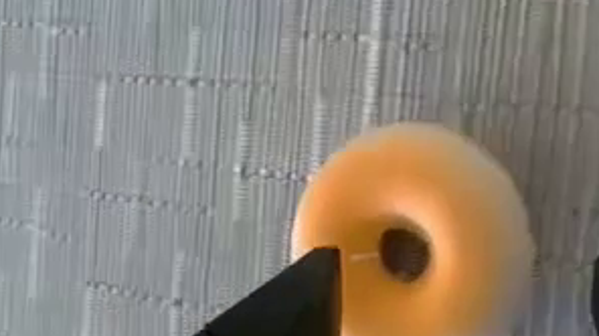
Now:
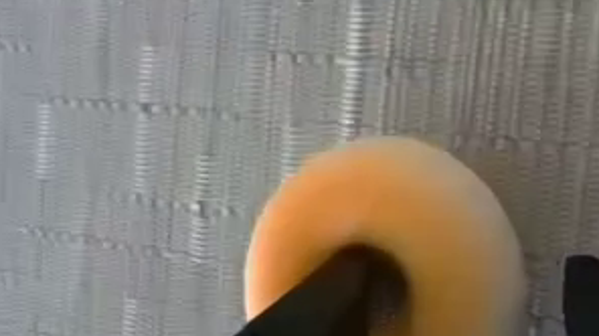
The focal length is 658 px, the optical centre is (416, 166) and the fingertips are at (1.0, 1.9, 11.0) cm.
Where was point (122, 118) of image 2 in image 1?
[172, 92]
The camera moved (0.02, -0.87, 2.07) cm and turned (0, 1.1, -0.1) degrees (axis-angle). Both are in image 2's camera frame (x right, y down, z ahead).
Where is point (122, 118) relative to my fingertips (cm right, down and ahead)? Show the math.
In image 1: (172, 92)
Lens distortion: small
With the camera's turn undone = (172, 92) rotated by (0, -1.1, 0.1) degrees = (158, 91)
Parallax in x = 158 - 122 = 36 px
Pixels from centre = 158 - 416 = -258 px
Depth = (focal length · move right - pixels from centre · move ahead) / parallax = (658 · 0.02 - (-258) · 2.07) / 36 = (13.16 - (-534.06)) / 36 = 547.22 / 36 = 15.2 cm
Right of the camera = (x - centre x) · depth / focal length = (122 - 416) · 15.2 / 658 = -6.8 cm
Down from the camera = (y - centre y) · depth / focal length = (118 - 166) · 15.2 / 658 = -1.1 cm
From the fingertips = (right, down, depth) - fingertips = (-6.8, -1.1, 15.2) - (1.0, 1.9, 11.0) = (-7.8, -3.0, 4.2) cm
Would closing now pinch that exact spot? no
